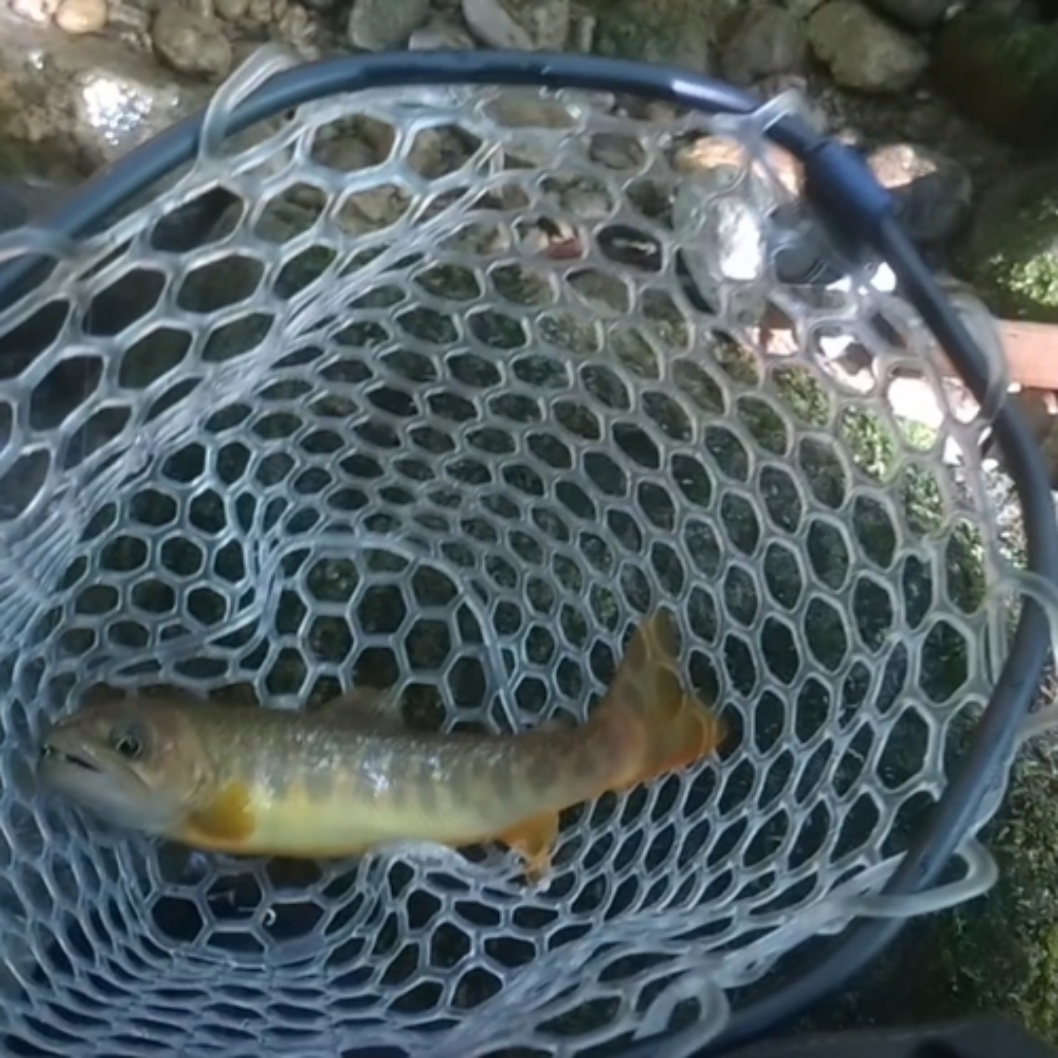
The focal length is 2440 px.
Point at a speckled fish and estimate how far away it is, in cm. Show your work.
Location: (369, 764)
Opposite edges: (45, 783), (718, 739)
Span in pixels = √((718 - 45)² + (783 - 739)²) = 674 px
Real span ≈ 22.0 cm
Distance from the camera = focal length × real span / span in pixels = 2440 × 22.0 / 674 = 79.6 cm
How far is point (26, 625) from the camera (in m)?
0.79
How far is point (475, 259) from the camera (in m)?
0.79
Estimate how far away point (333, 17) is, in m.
1.08
